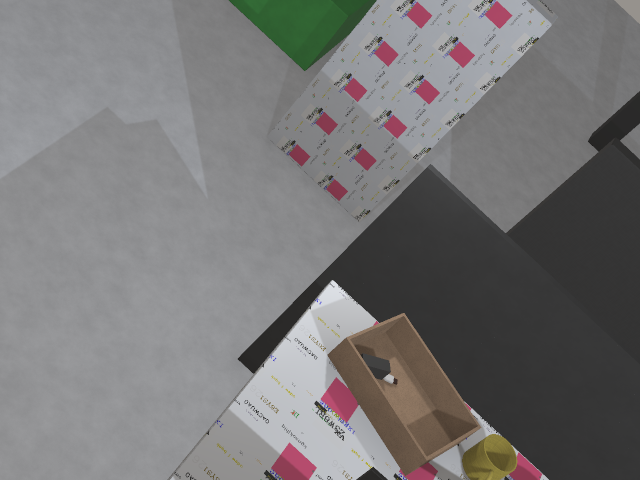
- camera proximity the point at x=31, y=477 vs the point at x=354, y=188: The point at x=31, y=477
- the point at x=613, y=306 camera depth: 3.62 meters
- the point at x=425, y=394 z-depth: 2.41 meters
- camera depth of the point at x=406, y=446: 2.22 meters
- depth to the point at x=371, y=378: 2.24 meters
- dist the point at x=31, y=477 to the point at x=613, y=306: 1.98 meters
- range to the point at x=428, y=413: 2.38 meters
